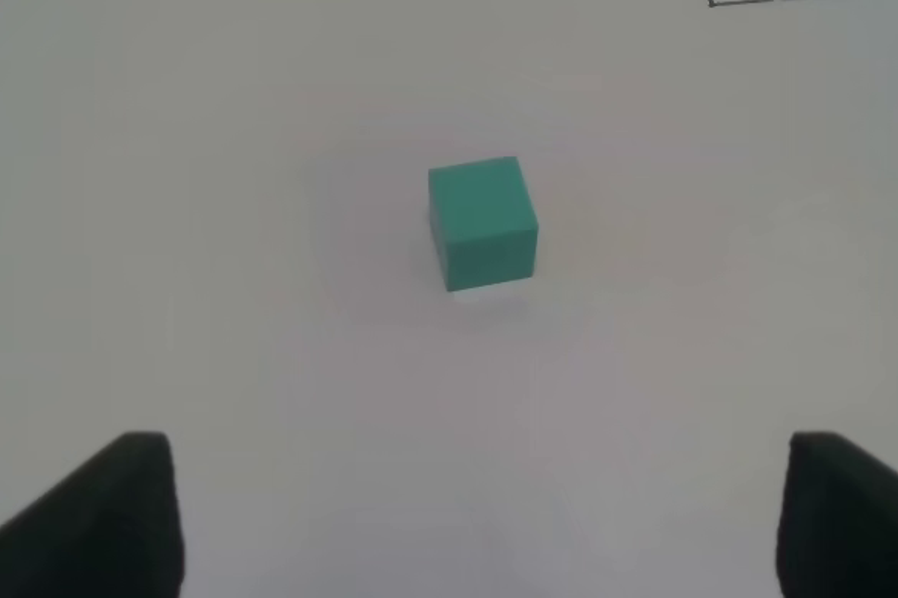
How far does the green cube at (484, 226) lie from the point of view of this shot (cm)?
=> ~38cm
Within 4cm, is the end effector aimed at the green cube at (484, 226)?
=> no
